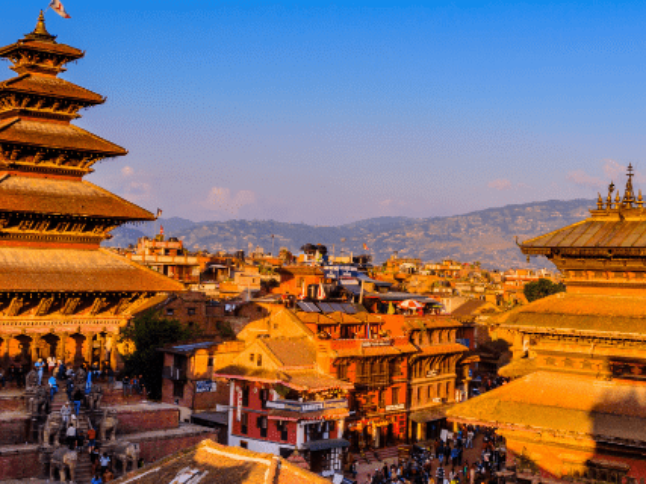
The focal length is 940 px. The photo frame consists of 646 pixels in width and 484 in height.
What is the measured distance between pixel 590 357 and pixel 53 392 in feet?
62.0

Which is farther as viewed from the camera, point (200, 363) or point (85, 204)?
point (200, 363)

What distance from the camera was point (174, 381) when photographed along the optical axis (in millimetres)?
56034

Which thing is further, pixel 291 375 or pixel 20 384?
pixel 291 375

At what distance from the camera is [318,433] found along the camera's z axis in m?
47.6

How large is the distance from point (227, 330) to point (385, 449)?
1943 centimetres

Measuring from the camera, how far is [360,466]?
4773cm

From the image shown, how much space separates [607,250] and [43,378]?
21326 millimetres

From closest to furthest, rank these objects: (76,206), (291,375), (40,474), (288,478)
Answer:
(288,478), (40,474), (76,206), (291,375)

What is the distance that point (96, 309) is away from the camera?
34627 millimetres

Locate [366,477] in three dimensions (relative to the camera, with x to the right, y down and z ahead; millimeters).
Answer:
(2058, 11119, 44542)

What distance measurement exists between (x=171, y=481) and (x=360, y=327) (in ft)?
132

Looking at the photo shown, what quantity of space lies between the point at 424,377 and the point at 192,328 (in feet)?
55.4

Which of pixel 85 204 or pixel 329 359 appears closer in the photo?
pixel 85 204

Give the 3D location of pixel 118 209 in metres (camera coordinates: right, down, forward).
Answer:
(-7.91, -1.26, 36.06)

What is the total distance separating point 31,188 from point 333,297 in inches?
1637

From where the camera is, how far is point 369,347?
181ft

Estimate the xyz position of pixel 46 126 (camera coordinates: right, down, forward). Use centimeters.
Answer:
(-1099, -460, 3686)

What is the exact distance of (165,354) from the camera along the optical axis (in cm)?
5719

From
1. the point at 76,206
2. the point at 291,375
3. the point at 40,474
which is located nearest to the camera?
the point at 40,474

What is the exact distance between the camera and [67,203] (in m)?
34.7

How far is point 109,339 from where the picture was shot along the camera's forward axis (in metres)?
35.5

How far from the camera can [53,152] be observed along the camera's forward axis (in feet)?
118
